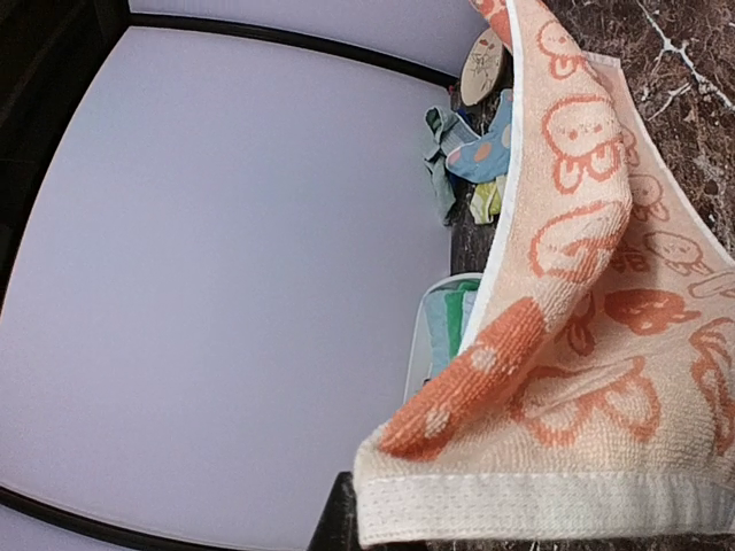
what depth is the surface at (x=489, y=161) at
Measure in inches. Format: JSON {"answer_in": 25.1}
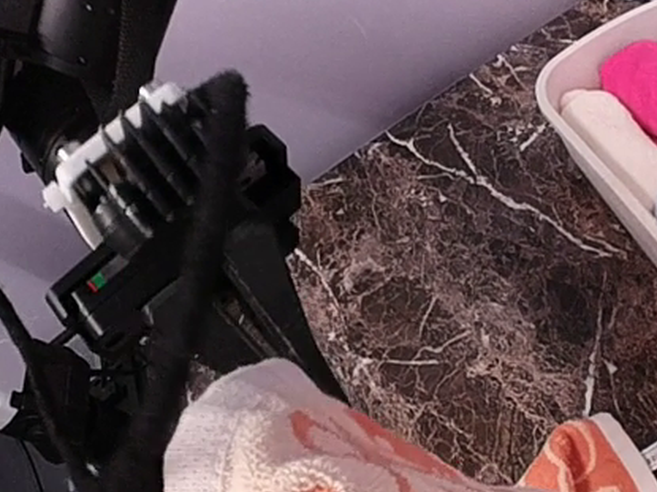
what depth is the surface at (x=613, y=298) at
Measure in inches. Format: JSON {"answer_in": 14.4}
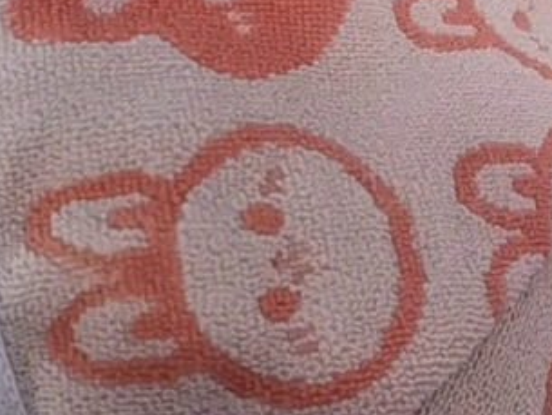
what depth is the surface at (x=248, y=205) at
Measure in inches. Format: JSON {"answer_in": 4.1}
